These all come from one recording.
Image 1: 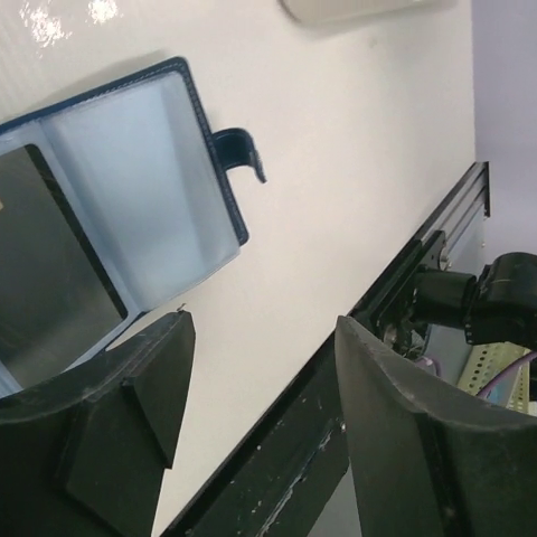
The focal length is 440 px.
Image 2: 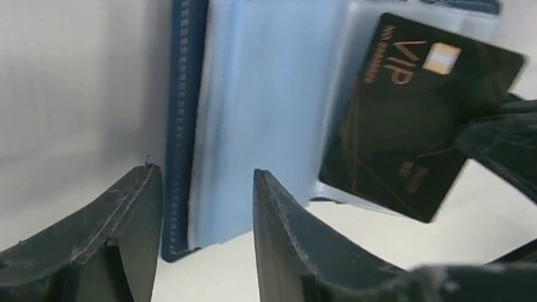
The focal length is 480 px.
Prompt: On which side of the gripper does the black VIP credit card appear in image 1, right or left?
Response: left

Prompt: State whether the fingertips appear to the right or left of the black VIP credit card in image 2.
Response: left

